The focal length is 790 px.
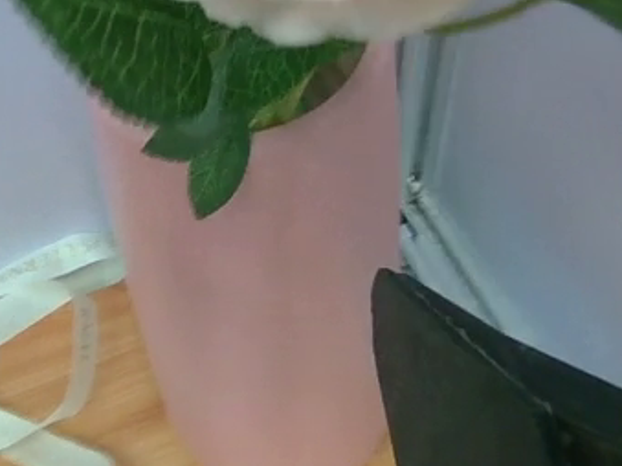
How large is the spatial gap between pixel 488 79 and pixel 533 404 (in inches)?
13.68

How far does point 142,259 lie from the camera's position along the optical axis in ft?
0.901

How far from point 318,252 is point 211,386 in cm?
10.7

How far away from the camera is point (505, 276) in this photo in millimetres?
482

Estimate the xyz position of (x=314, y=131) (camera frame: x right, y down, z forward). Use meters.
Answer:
(0.000, -0.027, 0.206)

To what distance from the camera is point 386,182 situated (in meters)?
0.255

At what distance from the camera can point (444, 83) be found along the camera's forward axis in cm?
46.3

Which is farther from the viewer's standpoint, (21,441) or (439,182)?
(439,182)

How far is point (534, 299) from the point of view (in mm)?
458

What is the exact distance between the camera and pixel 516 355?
10.5 centimetres

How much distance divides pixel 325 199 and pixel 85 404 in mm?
272

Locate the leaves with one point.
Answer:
(145,33)

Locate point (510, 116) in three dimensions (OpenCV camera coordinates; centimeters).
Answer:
(9.8, -5.9, 41.2)

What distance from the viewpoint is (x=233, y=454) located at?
14.97 inches

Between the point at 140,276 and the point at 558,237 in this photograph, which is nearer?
the point at 140,276

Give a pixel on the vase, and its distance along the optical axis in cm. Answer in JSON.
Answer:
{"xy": [263, 309], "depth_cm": 26.9}

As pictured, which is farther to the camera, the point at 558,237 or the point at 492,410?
the point at 558,237

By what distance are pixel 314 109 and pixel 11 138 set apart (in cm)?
25.4

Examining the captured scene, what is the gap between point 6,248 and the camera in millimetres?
466
